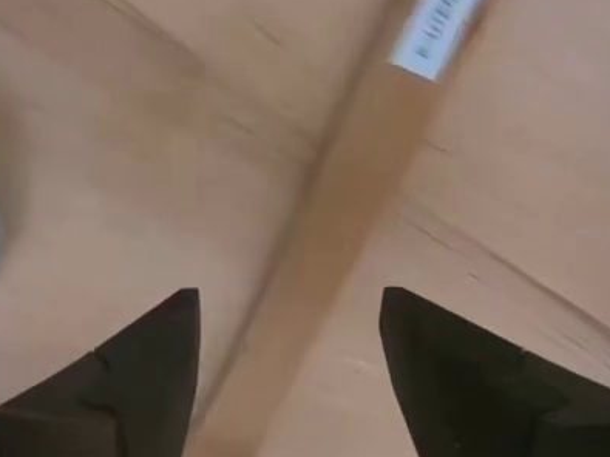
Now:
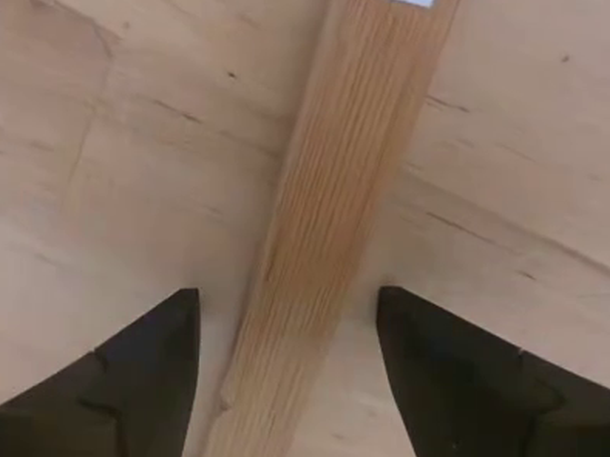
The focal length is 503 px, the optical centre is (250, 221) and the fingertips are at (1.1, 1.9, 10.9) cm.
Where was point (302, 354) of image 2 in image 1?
[307, 322]
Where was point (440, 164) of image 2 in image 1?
[425, 188]
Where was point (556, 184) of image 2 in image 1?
[500, 212]
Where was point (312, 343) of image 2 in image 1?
[316, 315]
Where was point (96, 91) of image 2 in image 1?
[181, 102]
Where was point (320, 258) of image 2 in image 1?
[332, 248]
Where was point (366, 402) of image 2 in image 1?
[353, 361]
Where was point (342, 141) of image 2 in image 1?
[361, 165]
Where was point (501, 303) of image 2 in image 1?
[455, 295]
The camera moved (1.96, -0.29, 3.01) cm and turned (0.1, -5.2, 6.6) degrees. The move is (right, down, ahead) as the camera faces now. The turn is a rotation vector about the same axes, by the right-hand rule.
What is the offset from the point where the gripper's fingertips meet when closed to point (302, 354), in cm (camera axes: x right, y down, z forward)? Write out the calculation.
Same point in image 1: (307, 322)
Lens distortion: small
Corrected for the turn = (307, 322) rotated by (-0.1, 5.2, -6.6) degrees = (365, 315)
Disparity in x = 365 − 302 = 63 px
Pixels from centre = 365 − 250 = 115 px
Depth = (focal length × move right − pixels from centre × move ahead) ÷ disparity = (503 × 1.96 − 115 × 3.01) ÷ 63 = (985.88 − 346.15) ÷ 63 = 639.73 ÷ 63 = 10.2 cm
Right of the camera = (x − centre x) × depth ÷ focal length = (302 − 250) × 10.2 ÷ 503 = 1.1 cm
Down from the camera = (y − centre y) × depth ÷ focal length = (354 − 221) × 10.2 ÷ 503 = 2.7 cm
Offset = (right, down, depth) − fingertips = (1.1, 2.7, 10.2) − (1.1, 1.9, 10.9) = (0.0, 0.8, -0.7) cm
Would the fingertips close on that exact spot? yes
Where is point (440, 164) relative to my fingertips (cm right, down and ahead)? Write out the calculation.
Same point in image 1: (425, 188)
Lens distortion: small
Corrected for the turn = (425, 188) rotated by (-0.1, 5.2, -6.6) degrees = (473, 164)
Disparity in x = 473 − 440 = 33 px
Pixels from centre = 473 − 250 = 223 px
Depth = (focal length × move right − pixels from centre × move ahead) ÷ disparity = (503 × 1.96 − 223 × 3.01) ÷ 33 = (985.88 − 671.23) ÷ 33 = 314.65 ÷ 33 = 9.5 cm
Right of the camera = (x − centre x) × depth ÷ focal length = (440 − 250) × 9.5 ÷ 503 = 3.6 cm
Down from the camera = (y − centre y) × depth ÷ focal length = (164 − 221) × 9.5 ÷ 503 = -1.1 cm
Offset = (right, down, depth) − fingertips = (3.6, -1.1, 9.5) − (1.1, 1.9, 10.9) = (2.5, -3.0, -1.4) cm
Would the fingertips close on that exact spot? no
